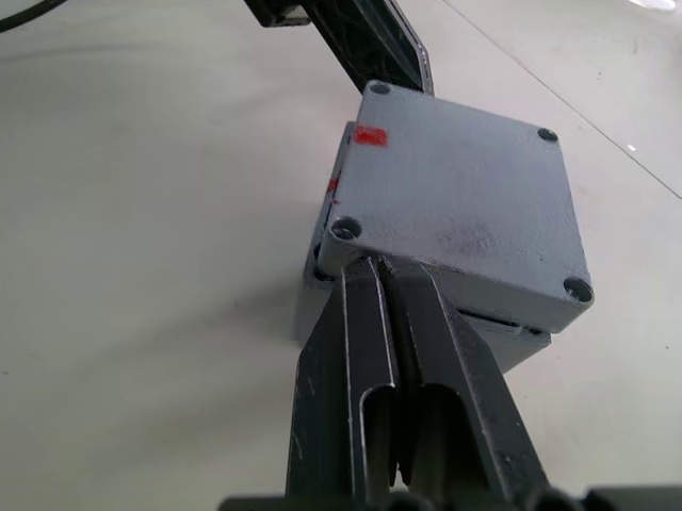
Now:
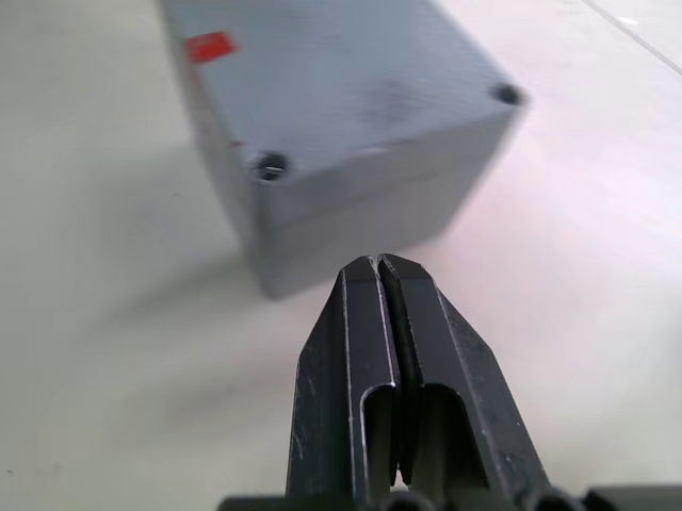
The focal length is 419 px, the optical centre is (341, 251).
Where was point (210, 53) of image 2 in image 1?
moved
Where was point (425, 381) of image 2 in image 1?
on the gripper
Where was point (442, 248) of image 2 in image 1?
hidden
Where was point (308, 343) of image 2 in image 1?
on the gripper
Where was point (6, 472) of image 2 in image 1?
out of view
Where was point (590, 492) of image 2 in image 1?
on the gripper
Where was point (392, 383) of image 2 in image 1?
on the gripper
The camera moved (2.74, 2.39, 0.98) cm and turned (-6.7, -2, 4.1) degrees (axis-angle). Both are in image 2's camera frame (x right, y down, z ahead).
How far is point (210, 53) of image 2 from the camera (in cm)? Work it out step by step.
In image 1: it moved, so can't triangulate
Estimated depth ≈ 9.8 cm
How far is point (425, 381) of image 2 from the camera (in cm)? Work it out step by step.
In image 1: it moves with the camera, so can't triangulate
Estimated depth ≈ 6.0 cm
